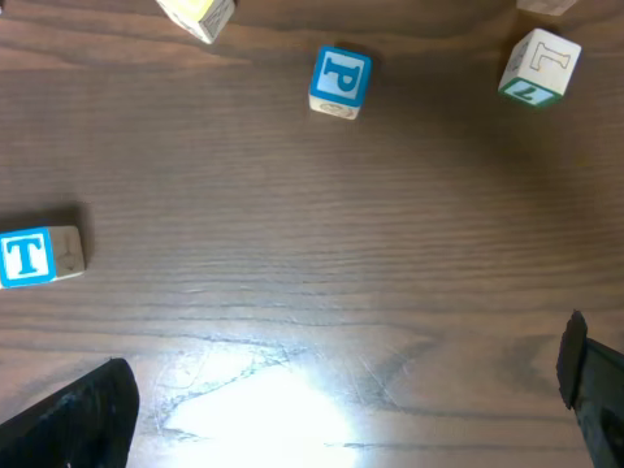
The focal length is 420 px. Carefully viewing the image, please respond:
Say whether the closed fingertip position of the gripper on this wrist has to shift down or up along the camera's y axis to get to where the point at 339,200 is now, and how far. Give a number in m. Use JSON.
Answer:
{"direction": "up", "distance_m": 0.055}

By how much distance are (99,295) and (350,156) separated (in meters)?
0.180

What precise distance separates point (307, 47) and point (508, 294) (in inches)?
8.09

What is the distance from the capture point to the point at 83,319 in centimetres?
27.4

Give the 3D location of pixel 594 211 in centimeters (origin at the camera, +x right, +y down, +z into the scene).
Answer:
(18.7, -1.5, 26.5)

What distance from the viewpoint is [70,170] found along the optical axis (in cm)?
27.1

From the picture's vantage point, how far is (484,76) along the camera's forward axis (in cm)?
26.4

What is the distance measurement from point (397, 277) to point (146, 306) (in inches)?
6.30

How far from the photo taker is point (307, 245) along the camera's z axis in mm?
270

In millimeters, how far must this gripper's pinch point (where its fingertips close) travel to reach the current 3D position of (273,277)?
179

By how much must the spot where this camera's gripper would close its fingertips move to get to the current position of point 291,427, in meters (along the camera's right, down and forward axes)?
(-0.019, 0.090, 0.179)

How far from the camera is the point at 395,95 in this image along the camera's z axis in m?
0.266

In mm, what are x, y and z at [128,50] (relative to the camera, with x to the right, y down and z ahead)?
(-114, -114, 268)

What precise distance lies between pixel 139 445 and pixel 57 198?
164 mm

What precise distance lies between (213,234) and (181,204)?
2.7 centimetres

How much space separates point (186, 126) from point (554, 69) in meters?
0.223

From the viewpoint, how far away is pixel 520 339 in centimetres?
26.9

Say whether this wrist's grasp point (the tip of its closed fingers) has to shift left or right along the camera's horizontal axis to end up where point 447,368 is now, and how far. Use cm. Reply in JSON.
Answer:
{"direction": "right", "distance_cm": 8.3}

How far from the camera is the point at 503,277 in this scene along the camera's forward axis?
0.268m

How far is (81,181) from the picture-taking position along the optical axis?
0.271 metres

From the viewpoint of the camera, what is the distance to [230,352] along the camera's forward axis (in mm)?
273

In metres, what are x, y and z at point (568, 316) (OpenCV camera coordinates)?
(0.170, 0.055, 0.267)
